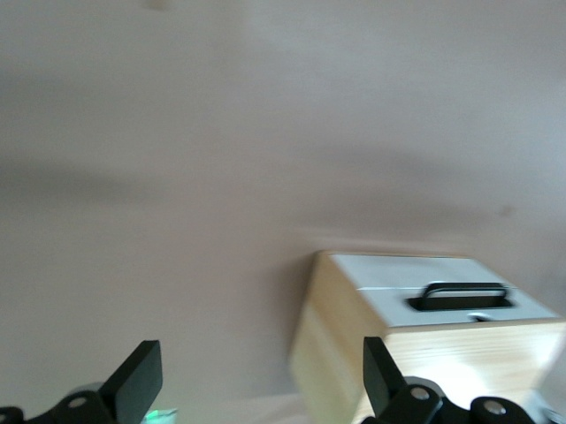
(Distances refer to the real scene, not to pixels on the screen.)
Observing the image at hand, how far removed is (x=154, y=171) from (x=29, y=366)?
345 mm

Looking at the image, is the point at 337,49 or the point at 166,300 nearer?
the point at 337,49

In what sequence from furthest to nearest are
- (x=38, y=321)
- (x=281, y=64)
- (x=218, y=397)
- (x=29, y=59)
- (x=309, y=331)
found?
(x=218, y=397) → (x=309, y=331) → (x=38, y=321) → (x=281, y=64) → (x=29, y=59)

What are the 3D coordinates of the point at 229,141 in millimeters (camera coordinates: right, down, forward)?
(-74, -98, 452)

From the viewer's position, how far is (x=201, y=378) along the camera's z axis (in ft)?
1.991

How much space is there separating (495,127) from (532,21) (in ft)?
0.524

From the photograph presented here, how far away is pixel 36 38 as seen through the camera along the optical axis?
0.347 meters

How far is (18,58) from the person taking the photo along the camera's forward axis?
0.349 meters

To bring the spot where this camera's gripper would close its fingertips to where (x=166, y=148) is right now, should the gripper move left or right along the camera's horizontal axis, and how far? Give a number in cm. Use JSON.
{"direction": "left", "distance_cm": 14.0}

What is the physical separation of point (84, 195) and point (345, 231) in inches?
15.12

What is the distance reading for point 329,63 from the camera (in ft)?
1.479

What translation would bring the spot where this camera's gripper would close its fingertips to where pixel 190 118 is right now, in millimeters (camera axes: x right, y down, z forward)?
(-108, -183, 261)

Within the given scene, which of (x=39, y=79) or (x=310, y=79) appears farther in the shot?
(x=310, y=79)

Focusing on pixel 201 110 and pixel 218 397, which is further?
pixel 218 397

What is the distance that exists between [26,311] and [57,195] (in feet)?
0.576

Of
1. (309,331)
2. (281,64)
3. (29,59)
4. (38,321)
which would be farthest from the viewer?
(309,331)

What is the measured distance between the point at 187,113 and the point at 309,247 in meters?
0.278

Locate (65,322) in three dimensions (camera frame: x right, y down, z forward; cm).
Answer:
(-31.3, 15.2, 48.3)

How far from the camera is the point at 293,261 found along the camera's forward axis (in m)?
0.565

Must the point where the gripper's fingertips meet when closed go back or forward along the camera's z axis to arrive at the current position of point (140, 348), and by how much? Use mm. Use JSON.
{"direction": "back", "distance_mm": 25}

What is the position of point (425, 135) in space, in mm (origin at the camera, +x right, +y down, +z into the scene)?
(224, -129, 546)

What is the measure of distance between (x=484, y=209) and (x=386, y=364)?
642 millimetres

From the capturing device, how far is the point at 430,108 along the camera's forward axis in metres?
0.528

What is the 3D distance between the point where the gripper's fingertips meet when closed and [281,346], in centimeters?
50.6

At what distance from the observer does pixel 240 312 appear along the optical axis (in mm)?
573

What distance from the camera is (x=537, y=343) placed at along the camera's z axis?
50.5cm

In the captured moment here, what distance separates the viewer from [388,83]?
0.489 m
